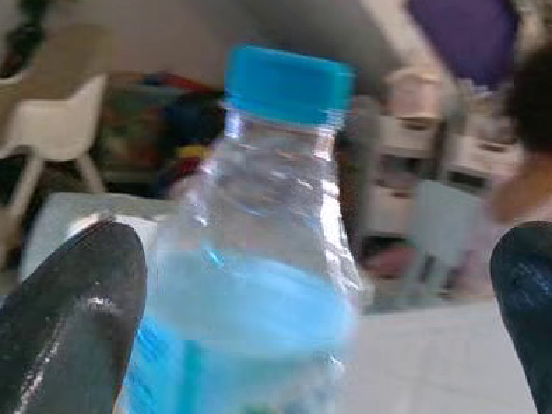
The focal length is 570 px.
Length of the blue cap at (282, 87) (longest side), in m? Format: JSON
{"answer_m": 0.033}
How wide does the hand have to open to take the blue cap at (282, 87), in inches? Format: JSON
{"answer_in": 0.7}
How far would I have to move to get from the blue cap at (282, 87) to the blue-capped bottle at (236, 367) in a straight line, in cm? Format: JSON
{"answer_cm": 7.1}
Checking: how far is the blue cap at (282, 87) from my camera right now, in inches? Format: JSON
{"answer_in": 5.8}
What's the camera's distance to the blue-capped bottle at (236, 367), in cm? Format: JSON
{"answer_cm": 13.7}
